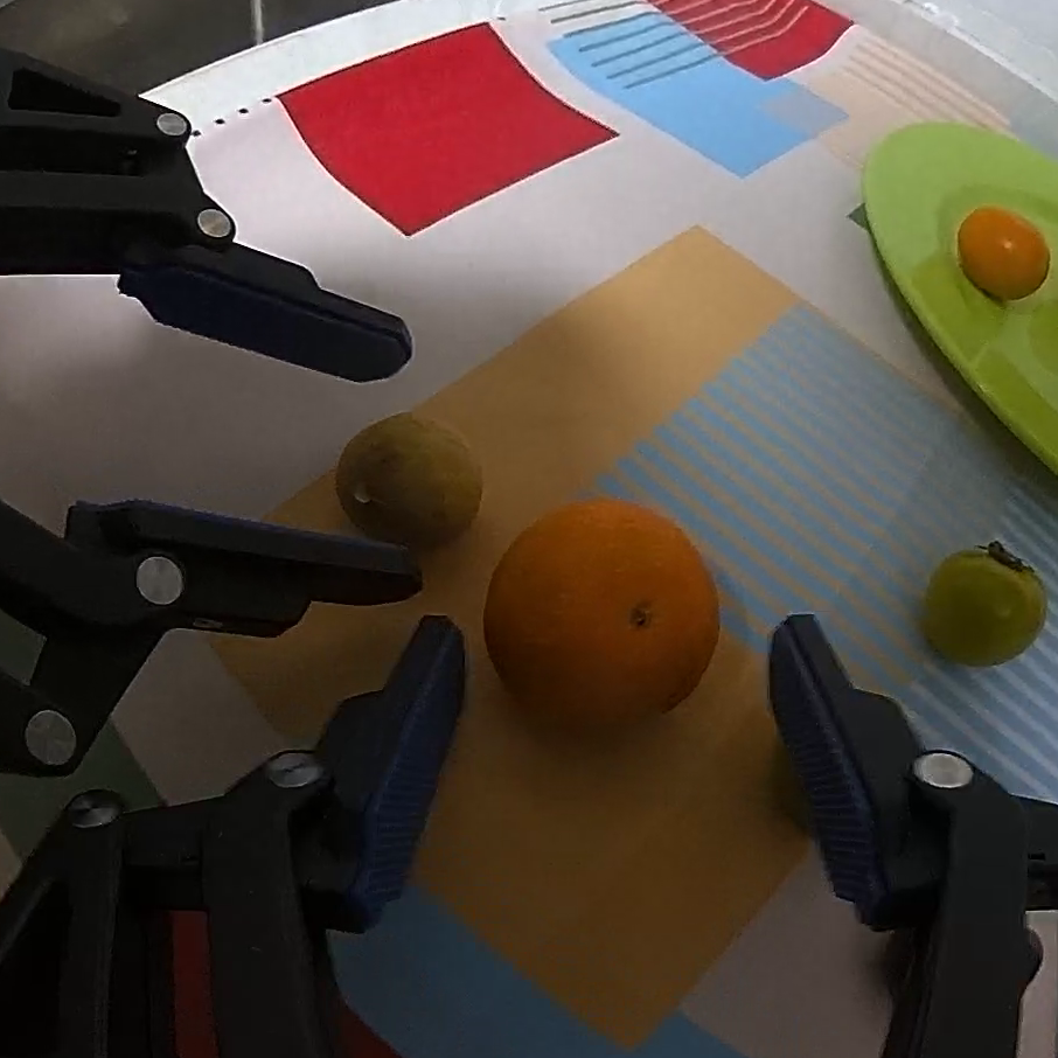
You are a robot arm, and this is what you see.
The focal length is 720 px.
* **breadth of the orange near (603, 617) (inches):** 1.6
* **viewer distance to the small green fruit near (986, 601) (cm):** 13.8
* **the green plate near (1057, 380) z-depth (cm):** 21.3
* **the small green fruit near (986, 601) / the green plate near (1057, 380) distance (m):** 0.117
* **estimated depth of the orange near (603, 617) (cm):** 11.0
